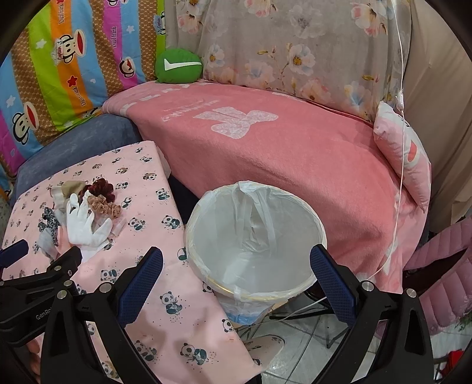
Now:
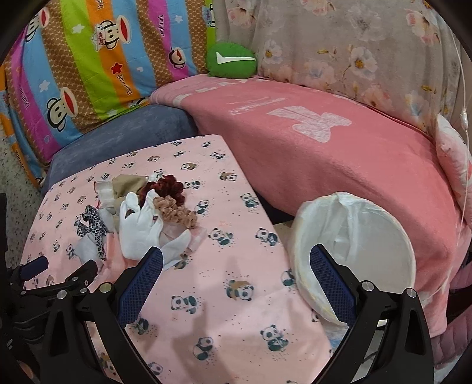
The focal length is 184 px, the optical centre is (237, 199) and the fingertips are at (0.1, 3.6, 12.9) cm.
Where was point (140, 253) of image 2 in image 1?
[80, 239]
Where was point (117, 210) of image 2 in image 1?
[65, 208]
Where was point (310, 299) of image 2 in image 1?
[197, 270]
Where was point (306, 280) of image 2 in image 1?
[193, 254]
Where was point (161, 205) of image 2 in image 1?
[92, 201]
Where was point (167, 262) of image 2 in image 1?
[99, 244]
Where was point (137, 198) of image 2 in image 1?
[77, 197]
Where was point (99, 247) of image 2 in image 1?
[53, 237]
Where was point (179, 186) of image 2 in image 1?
[109, 187]
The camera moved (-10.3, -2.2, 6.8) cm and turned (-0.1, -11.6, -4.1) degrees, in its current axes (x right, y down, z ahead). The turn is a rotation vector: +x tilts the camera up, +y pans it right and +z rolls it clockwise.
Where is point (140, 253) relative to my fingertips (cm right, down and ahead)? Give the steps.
In image 1: (80, 239)
Lens distortion: too large to triangulate
Estimated depth ≈ 21.7 cm
Right of the camera ≈ -13.1 cm
Down from the camera ≈ 7.4 cm
From the fingertips = (right, down, depth) - fingertips = (-13.1, 7.4, 21.7) - (0.1, 3.6, 12.9) = (-13.2, 3.8, 8.8) cm
Would closing now pinch that exact spot? no
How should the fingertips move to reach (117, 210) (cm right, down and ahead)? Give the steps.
In image 1: (65, 208)
Lens distortion: too large to triangulate
Estimated depth ≈ 25.2 cm
Right of the camera ≈ -19.4 cm
Down from the camera ≈ 1.8 cm
From the fingertips = (right, down, depth) - fingertips = (-19.4, 1.8, 25.2) - (0.1, 3.6, 12.9) = (-19.5, -1.8, 12.3) cm
Would closing now pinch that exact spot? no
